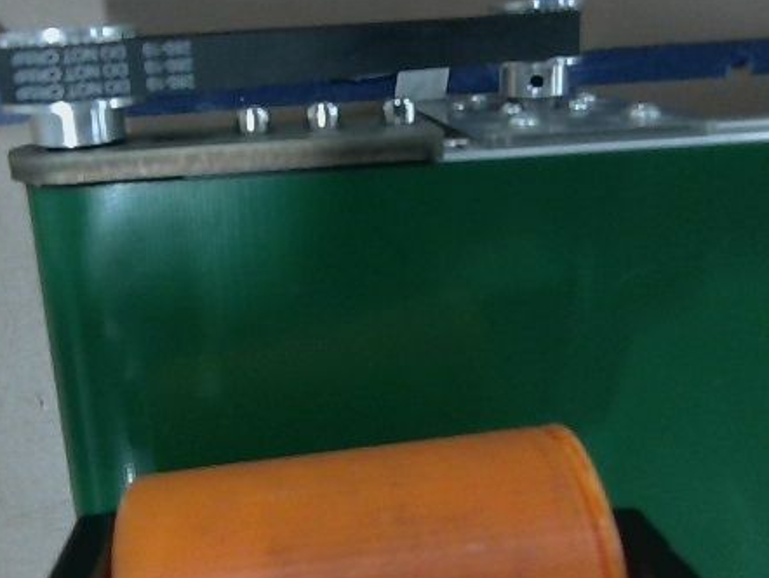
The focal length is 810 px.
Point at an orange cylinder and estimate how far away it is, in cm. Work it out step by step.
Position in the image: (453, 545)
Opposite edges: (113, 542), (618, 542)
Size in pixels = 618 - 113 = 505 px
True size ≈ 8.0 cm
Depth = focal length · true size / size in pixels = 810 · 8.0 / 505 = 12.8 cm
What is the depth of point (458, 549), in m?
0.13
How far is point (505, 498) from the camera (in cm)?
13.0
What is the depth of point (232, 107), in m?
0.21
